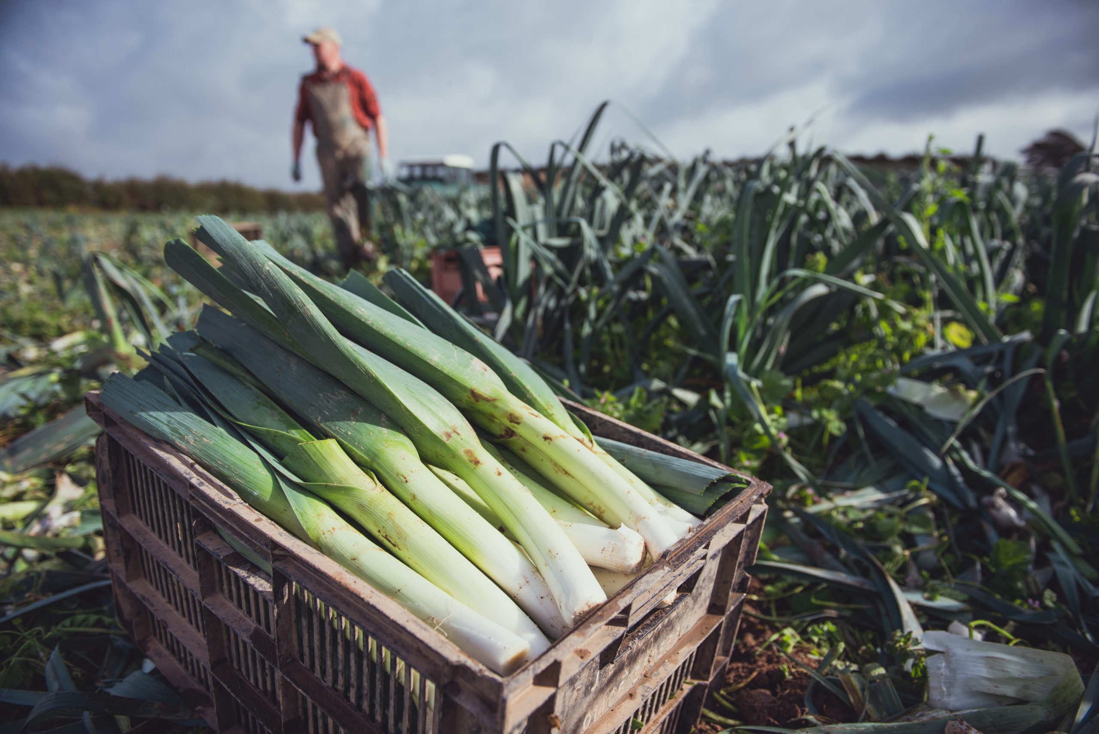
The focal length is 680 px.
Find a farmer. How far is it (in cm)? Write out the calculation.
Location: (340, 142)
Edges: (324, 28), (357, 263)
Apparent size = √((357 − 324)² + (263 − 28)²) = 237 px
Physical size ≈ 173.3 cm
Depth = focal length × physical size / apparent size = 680 × 173.3 / 237 = 497.2 cm
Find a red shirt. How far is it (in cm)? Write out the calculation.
Location: (355, 88)
Edges: (298, 89), (377, 100)
Apparent size = √((377 − 298)² + (100 − 89)²) = 80 px
Physical size ≈ 57.6 cm
Depth = focal length × physical size / apparent size = 680 × 57.6 / 80 = 489.6 cm
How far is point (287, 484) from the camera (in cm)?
104.4
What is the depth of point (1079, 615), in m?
1.456
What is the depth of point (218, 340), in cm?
123.8
